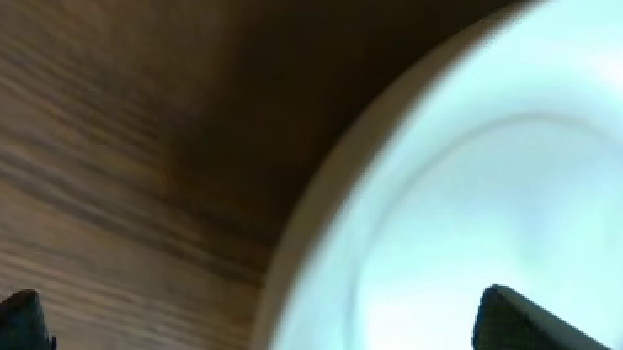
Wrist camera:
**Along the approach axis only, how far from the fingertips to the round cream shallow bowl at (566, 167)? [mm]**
approx. 74 mm

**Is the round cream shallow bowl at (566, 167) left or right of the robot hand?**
right

